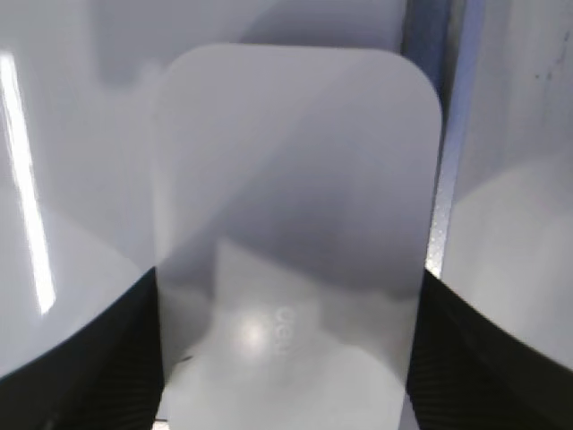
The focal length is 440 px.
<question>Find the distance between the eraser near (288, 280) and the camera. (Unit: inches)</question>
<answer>3.9 in</answer>
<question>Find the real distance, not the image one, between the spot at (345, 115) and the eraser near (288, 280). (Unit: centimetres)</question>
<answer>3.9 cm</answer>
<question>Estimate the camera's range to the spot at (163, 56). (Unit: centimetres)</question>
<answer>11.9 cm</answer>
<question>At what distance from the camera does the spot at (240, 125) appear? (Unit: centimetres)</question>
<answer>9.2 cm</answer>
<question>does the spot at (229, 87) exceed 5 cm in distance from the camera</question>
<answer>yes</answer>
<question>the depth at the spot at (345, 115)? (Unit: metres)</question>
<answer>0.091 m</answer>
